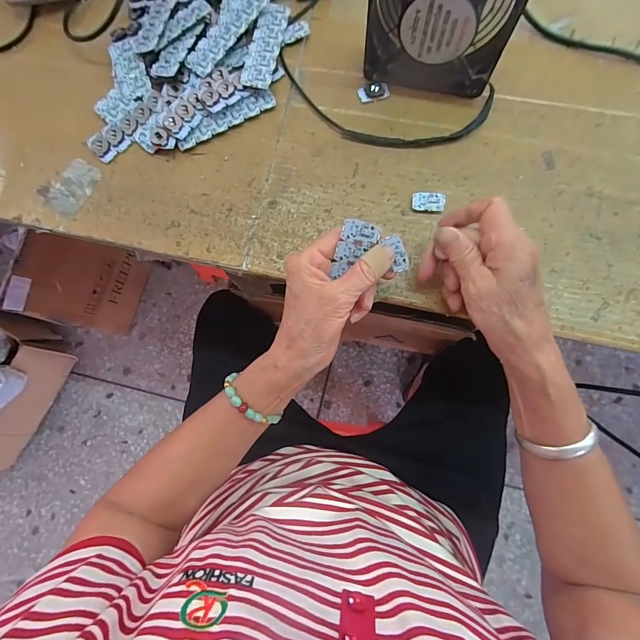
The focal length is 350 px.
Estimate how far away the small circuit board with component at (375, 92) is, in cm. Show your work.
Edges: (357, 96), (388, 88)
Physical size ≈ 3.2 cm
Apparent size = √((388 − 357)² + (96 − 88)²) = 32 px
Distance = focal length × physical size / apparent size = 350 × 3.2 / 32 = 35.0 cm
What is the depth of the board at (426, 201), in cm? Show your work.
Edges: (411, 201), (445, 203)
Physical size ≈ 3.2 cm
Apparent size = √((445 − 411)² + (203 − 201)²) = 34 px
Distance = focal length × physical size / apparent size = 350 × 3.2 / 34 = 32.9 cm
